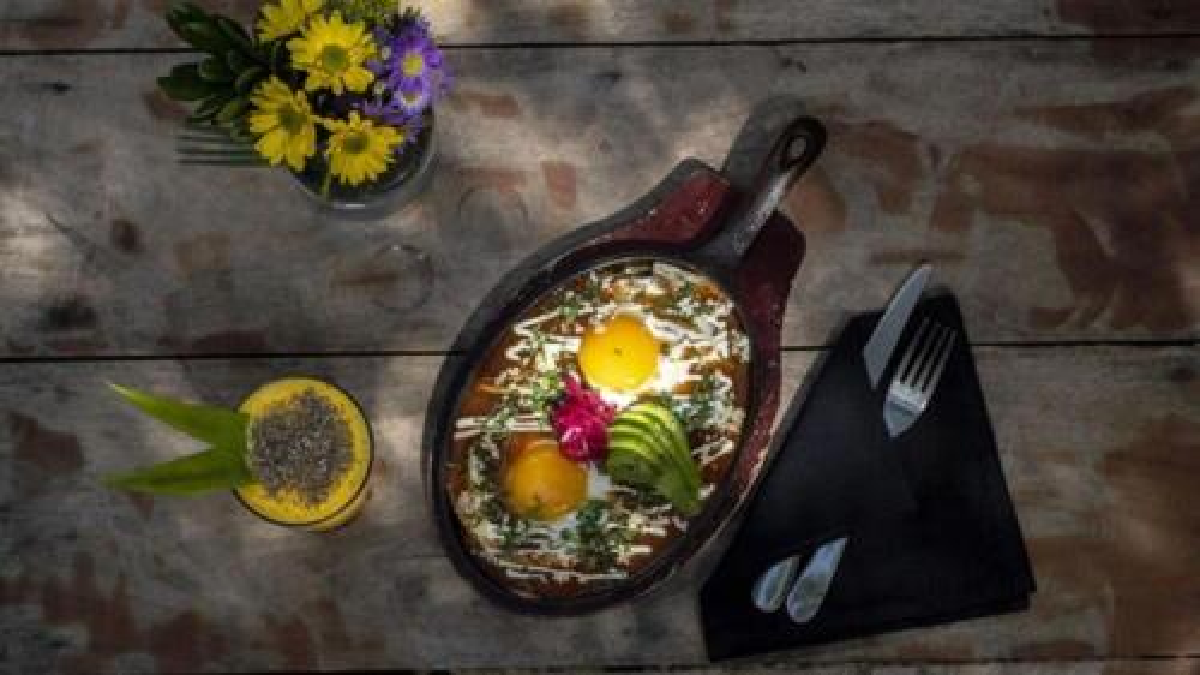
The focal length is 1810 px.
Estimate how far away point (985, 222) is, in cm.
110.3
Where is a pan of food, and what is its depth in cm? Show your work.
Pixel: (615, 392)
Edge pixels: (481, 589), (807, 118)
Apparent size = √((807 − 481)² + (589 − 118)²) = 573 px
True size ≈ 33.3 cm
Depth = focal length × true size / apparent size = 1810 × 33.3 / 573 = 105.2 cm
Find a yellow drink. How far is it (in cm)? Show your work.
Pixel: (346, 479)
Edge pixels: (308, 378), (318, 529)
Apparent size = √((318 − 308)² + (529 − 378)²) = 151 px
True size ≈ 8.7 cm
Depth = focal length × true size / apparent size = 1810 × 8.7 / 151 = 104.3 cm
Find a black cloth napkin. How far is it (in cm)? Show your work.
Pixel: (874, 503)
Edge pixels: (735, 656), (980, 392)
Apparent size = √((980 − 735)² + (656 − 392)²) = 360 px
True size ≈ 21.3 cm
Depth = focal length × true size / apparent size = 1810 × 21.3 / 360 = 107.1 cm
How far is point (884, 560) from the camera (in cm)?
107.2
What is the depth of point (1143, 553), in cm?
108.7
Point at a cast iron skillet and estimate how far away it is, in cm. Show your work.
Pixel: (567, 267)
Edge pixels: (466, 575), (802, 118)
Apparent size = √((802 − 466)² + (575 − 118)²) = 567 px
True size ≈ 32.8 cm
Depth = focal length × true size / apparent size = 1810 × 32.8 / 567 = 104.7 cm
